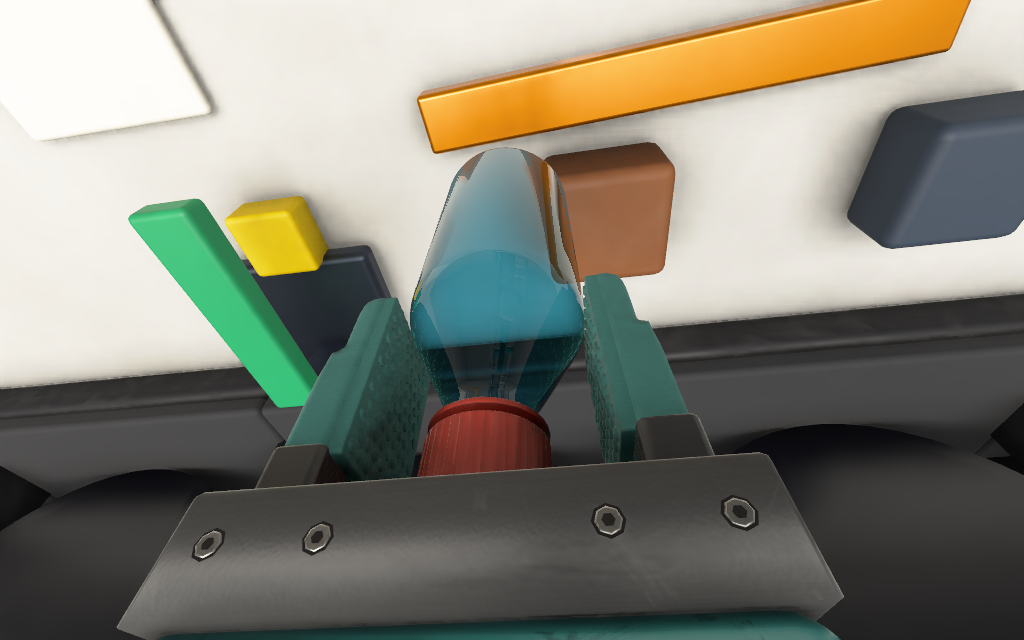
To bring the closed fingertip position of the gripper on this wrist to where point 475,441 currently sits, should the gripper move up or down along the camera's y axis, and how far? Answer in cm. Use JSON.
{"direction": "down", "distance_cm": 2.0}

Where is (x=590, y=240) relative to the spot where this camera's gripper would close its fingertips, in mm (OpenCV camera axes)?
(56, -56, 138)

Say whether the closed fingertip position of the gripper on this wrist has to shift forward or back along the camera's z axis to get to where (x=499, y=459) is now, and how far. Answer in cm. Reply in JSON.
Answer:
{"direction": "back", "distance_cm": 5.1}

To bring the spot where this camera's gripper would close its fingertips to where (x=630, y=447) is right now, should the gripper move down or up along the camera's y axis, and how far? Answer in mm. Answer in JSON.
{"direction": "down", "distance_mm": 21}

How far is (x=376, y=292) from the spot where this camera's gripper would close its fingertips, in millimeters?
235

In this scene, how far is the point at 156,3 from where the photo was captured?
0.231 meters

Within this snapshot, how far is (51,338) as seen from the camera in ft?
1.330

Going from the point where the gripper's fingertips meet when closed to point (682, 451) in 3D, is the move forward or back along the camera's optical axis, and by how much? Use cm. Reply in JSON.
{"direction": "back", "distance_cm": 6.1}

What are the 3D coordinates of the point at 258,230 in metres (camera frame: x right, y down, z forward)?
(-0.179, -0.063, 0.290)

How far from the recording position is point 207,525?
6.6 cm

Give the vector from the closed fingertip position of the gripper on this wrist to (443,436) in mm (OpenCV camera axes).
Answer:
(-10, 20, -45)

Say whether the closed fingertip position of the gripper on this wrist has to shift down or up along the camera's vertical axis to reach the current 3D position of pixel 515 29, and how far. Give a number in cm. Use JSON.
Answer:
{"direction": "up", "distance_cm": 17.2}

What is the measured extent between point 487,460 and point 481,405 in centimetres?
1.4

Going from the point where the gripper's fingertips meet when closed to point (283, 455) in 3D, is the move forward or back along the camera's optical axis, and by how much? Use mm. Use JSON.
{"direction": "back", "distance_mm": 51}

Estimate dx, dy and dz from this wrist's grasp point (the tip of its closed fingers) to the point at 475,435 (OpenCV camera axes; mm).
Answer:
(-3, 19, -47)

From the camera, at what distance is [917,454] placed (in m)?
0.344

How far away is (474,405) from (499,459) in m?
0.015

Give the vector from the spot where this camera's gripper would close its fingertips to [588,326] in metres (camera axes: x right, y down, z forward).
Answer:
(0.026, -0.002, -0.012)

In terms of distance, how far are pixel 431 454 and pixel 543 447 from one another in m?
0.024

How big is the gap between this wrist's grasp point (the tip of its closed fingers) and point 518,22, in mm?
203
